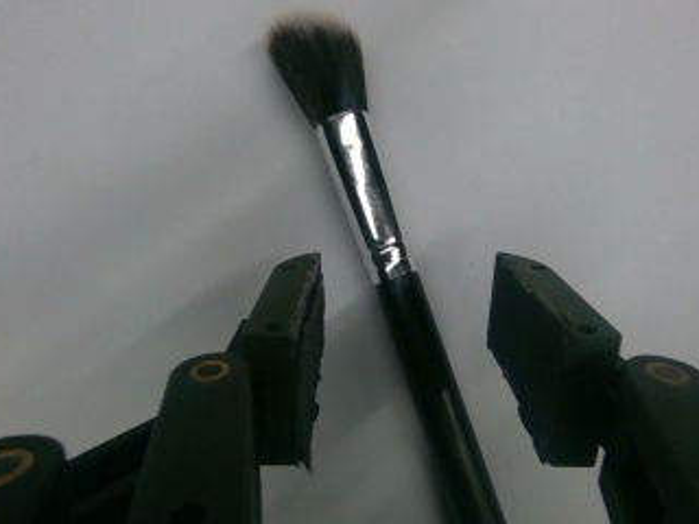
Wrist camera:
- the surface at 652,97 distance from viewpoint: 14 cm
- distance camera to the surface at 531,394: 8 cm
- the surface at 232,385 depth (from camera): 7 cm
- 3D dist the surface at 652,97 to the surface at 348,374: 12 cm
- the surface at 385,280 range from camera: 13 cm
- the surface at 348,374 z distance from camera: 13 cm
